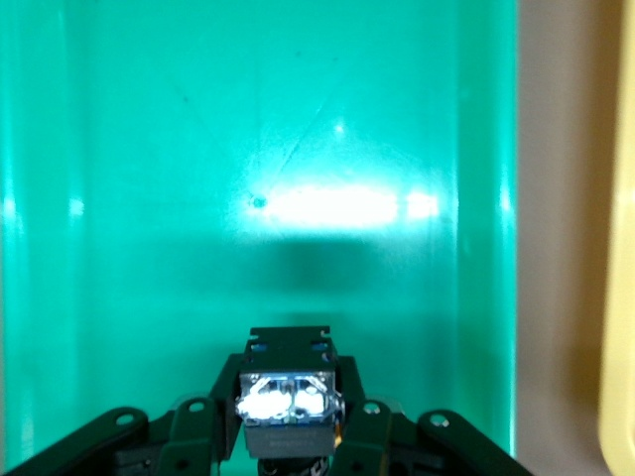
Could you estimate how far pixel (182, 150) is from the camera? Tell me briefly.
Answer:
Maybe 0.207 metres.
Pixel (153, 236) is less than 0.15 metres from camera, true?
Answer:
No.
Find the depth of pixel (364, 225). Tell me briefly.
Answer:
Maybe 0.205 metres.
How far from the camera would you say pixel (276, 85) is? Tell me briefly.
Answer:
Somewhere near 0.205 metres.
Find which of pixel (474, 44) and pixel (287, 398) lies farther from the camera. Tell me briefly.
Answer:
Pixel (474, 44).
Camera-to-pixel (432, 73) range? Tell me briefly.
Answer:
Approximately 0.201 metres.
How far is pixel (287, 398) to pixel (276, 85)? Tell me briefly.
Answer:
About 0.156 metres.
